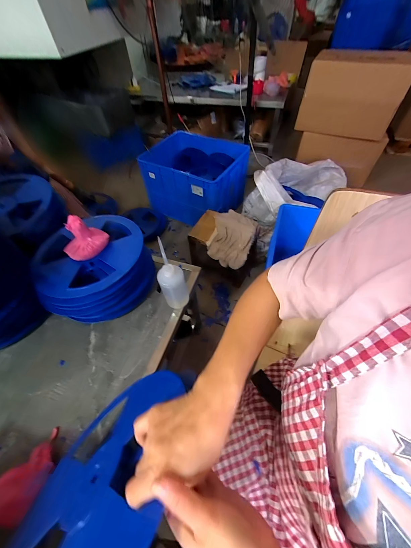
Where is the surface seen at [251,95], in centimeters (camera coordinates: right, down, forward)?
(40.3, -155.9, 191.6)

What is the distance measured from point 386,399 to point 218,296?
1.06 m

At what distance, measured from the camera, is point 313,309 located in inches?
11.10

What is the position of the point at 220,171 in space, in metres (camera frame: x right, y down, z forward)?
(0.108, -0.730, 1.554)

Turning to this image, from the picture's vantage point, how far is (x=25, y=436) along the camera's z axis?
50.6 centimetres

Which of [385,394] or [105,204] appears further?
[105,204]

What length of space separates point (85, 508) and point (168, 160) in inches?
66.47

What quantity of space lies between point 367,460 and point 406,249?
0.556 ft

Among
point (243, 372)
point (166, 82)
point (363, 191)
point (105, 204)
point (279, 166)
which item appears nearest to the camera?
point (243, 372)

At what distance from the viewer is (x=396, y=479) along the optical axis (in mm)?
165

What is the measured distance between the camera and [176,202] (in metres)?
1.48

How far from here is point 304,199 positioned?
1560 millimetres

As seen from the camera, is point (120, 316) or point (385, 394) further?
point (120, 316)

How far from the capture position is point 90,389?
558 millimetres

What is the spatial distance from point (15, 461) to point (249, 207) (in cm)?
141.4

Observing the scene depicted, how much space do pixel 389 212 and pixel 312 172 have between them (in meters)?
1.62

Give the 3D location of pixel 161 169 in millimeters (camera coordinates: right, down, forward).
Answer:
(-271, -650, 1358)

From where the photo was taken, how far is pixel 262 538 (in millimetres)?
189

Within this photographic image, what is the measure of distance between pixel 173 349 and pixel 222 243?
55.2 centimetres

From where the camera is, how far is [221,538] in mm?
179

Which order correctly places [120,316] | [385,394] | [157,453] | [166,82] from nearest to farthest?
[385,394]
[157,453]
[120,316]
[166,82]

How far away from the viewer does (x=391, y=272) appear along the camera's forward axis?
0.569ft

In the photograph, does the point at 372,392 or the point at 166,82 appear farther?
the point at 166,82
